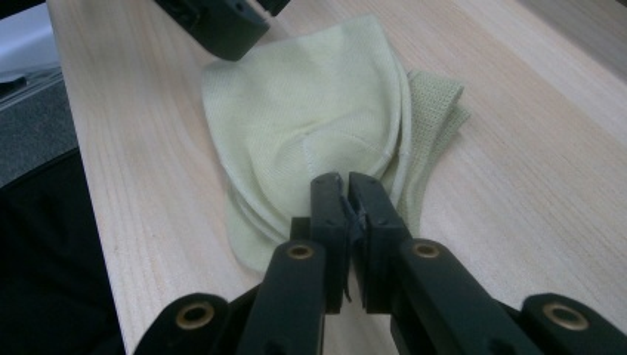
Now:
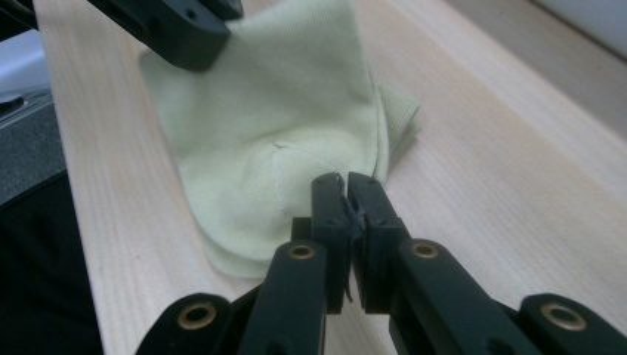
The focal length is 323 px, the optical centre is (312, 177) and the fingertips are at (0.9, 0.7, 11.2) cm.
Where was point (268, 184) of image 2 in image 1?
[300, 168]
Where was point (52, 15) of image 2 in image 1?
out of view
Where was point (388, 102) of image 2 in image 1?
[427, 86]
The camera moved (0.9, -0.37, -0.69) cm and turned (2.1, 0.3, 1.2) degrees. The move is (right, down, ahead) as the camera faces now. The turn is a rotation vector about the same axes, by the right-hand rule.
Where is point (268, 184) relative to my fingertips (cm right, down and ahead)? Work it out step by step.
Match in image 1: (300, 168)
Lens distortion: small
With the camera's turn undone = (300, 168) rotated by (-2.1, -0.3, -1.2) degrees = (298, 180)
Disparity in x = 298 - 268 = 30 px
Pixels from centre = 298 - 312 = -14 px
Depth = (focal length * move right - pixels from centre * move ahead) / disparity = (323 * 0.9 - (-14) * (-0.69)) / 30 = (290.7 - 9.66) / 30 = 281.04 / 30 = 9.4 cm
Right of the camera = (x - centre x) * depth / focal length = (268 - 312) * 9.4 / 323 = -1.3 cm
Down from the camera = (y - centre y) * depth / focal length = (184 - 177) * 9.4 / 323 = 0.2 cm
Offset = (right, down, depth) - fingertips = (-1.3, 0.2, 9.4) - (0.9, 0.7, 11.2) = (-2.2, -0.5, -1.8) cm
Would the fingertips close on that exact spot? maybe
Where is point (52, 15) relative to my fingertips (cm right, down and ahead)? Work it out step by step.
Match in image 1: out of view, so can't triangulate
Depth: about 21.6 cm
Right of the camera: about -17.6 cm
Down from the camera: about -10.9 cm
Offset = (right, down, depth) - fingertips = (-17.6, -10.9, 21.6) - (0.9, 0.7, 11.2) = (-18.5, -11.6, 10.4) cm
Would the fingertips close on that exact spot? no
